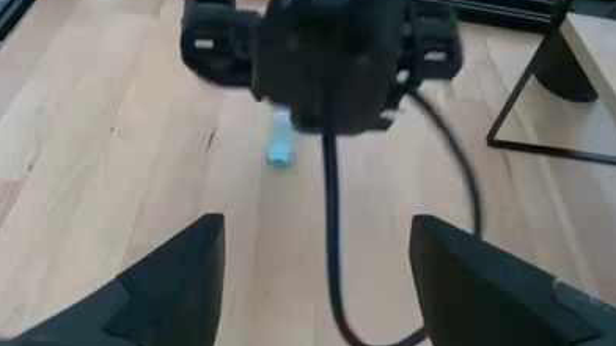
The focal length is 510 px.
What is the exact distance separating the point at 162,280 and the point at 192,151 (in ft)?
1.272

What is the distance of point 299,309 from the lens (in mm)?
370

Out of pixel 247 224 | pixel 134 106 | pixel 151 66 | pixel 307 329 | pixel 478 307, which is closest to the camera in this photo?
pixel 478 307

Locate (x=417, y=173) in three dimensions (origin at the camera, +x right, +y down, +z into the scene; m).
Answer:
(0.101, 0.000, 0.486)

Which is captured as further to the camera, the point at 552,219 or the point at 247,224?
the point at 552,219

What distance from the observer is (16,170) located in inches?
15.78

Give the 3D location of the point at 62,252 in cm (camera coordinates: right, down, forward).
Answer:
(-18.0, 5.8, 36.2)

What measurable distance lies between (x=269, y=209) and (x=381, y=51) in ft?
0.775

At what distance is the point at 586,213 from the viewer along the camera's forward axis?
49.1 centimetres

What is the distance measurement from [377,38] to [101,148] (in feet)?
1.019

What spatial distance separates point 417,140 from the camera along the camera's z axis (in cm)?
51.7

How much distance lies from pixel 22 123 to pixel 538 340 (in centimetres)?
47.0

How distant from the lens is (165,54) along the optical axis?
538 millimetres

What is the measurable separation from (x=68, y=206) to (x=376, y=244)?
24.7cm

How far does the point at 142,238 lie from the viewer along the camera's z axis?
0.383 metres

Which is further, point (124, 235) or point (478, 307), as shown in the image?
point (124, 235)

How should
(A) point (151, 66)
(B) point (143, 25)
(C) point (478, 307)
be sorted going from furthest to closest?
(B) point (143, 25) → (A) point (151, 66) → (C) point (478, 307)

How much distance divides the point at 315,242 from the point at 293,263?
0.091 feet

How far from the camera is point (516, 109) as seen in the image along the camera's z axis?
0.582 meters

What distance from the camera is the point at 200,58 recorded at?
324mm

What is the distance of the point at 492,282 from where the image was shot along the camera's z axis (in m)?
0.080

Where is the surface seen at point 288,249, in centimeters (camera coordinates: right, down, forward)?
(-1.6, 5.9, 40.2)

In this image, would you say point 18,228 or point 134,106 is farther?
point 134,106
